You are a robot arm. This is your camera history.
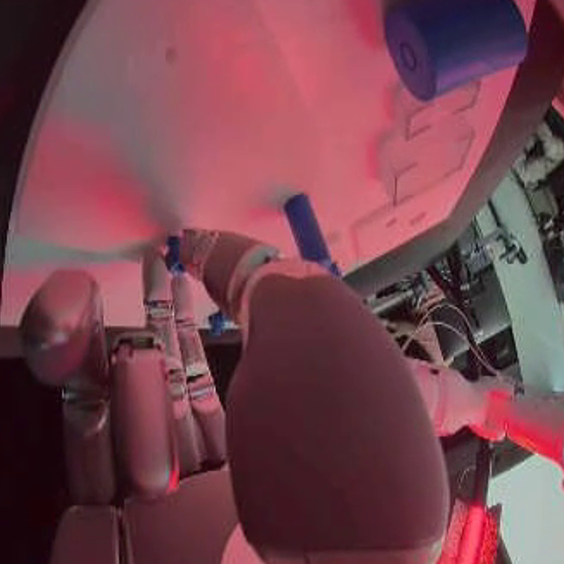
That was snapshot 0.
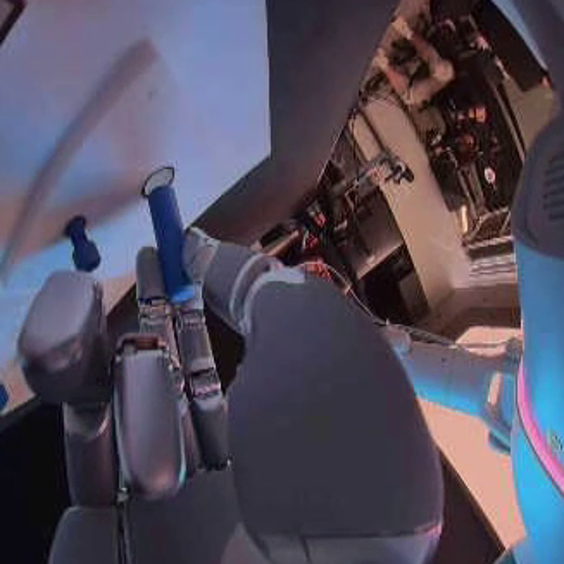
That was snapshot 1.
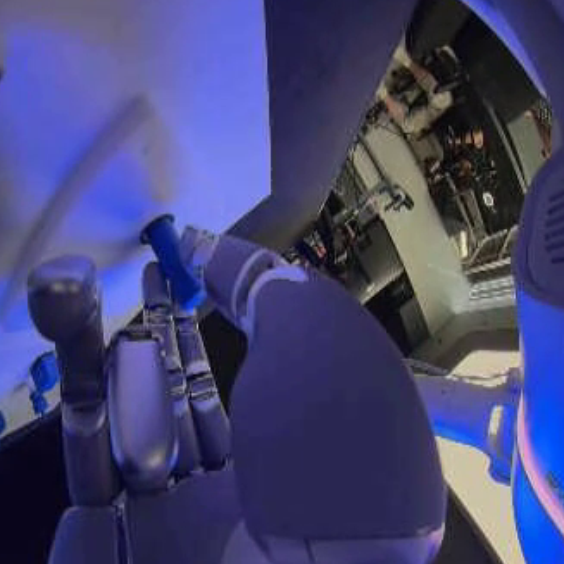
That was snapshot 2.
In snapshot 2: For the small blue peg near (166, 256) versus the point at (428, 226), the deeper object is the point at (428, 226).
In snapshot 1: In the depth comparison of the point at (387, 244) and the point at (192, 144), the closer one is the point at (192, 144).
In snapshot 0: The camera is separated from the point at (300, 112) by 10.2cm.
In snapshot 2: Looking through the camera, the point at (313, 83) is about 13.0cm away.
